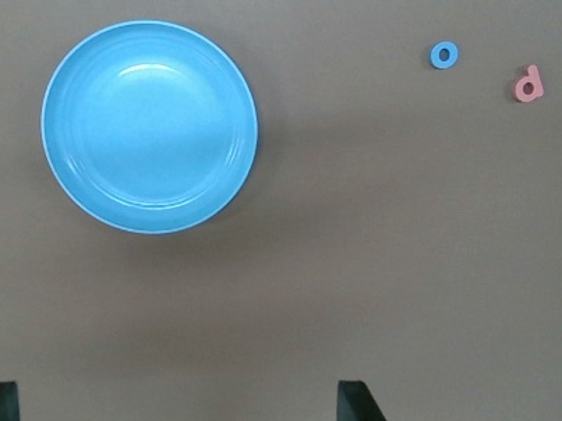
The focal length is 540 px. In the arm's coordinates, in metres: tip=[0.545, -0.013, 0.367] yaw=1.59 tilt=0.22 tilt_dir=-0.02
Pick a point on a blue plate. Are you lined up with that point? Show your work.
Blue plate: pixel (151, 127)
Spot straight below the gripper: (204, 136)
Offset right in the picture ≈ -0.051 m
Offset up in the picture ≈ 0.009 m
Picture right, in the arm's axes = (cos(yaw), sin(yaw)) = (cos(1.59), sin(1.59)) = (-0.019, 1.000)
Picture up, in the arm's axes = (-sin(yaw), cos(yaw)) = (-1.000, -0.019)
Move = offset right × picture right + offset up × picture up = -0.051 × (-0.019, 1.000) + 0.009 × (-1.000, -0.019) = (-0.008, -0.051) m
Goal = tip + move = (0.545, -0.013) + (-0.008, -0.051) = (0.537, -0.064) m
Length of the move = √((-0.008)² + (-0.051)²) = 0.052 m
Lined up (within 0.02 m)? 0.052 ≥ 0.02, so no
